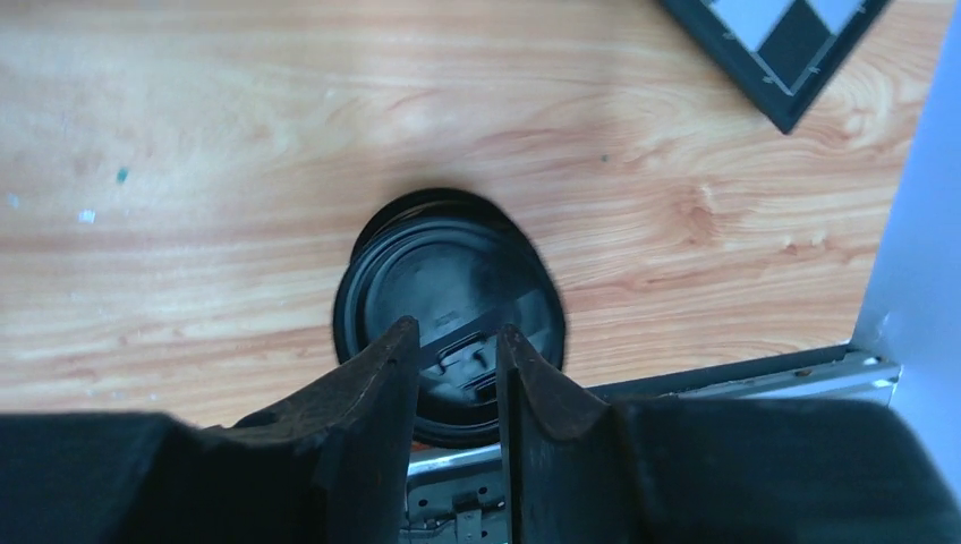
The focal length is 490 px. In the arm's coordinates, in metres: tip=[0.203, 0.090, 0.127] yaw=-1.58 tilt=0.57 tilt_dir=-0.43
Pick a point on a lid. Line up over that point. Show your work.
Lid: at (445, 271)
Going straight down, the gripper lands at: (431, 274)
Offset right in the image ≈ 0.006 m
Offset up in the image ≈ 0.000 m
Image right, in the arm's axes = (cos(yaw), sin(yaw)) = (cos(-1.58), sin(-1.58)) = (-0.009, -1.000)
Image up, in the arm's axes = (-sin(yaw), cos(yaw)) = (1.000, -0.009)
Move = offset right · image right + offset up · image up = 0.006 · (-0.009, -1.000) + 0.000 · (1.000, -0.009) = (0.000, -0.006) m
Goal = tip + move = (0.203, 0.090) + (0.000, -0.006) = (0.203, 0.084) m
Distance to move = √(0.000² + (-0.006)²) = 0.006 m
Lined up already (within 0.02 m)? 0.006 < 0.02, so yes
